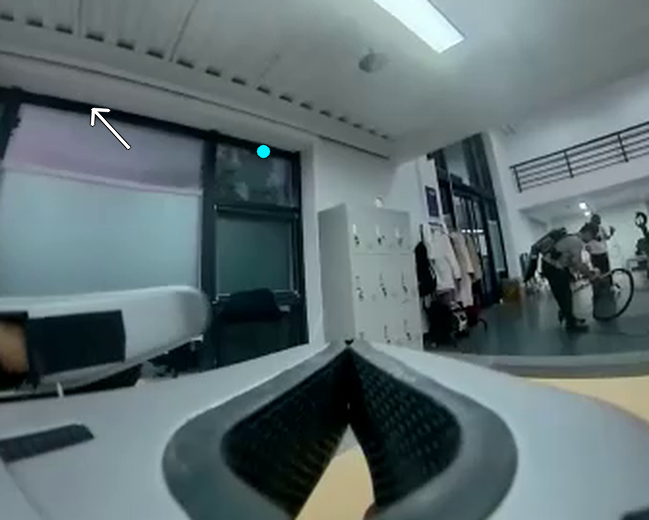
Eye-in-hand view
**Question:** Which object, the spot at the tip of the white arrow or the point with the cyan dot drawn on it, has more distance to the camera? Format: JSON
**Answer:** {"value": "point with the cyan dot drawn on it"}

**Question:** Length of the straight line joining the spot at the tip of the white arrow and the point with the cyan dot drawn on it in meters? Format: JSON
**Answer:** {"value_m": 1.6}

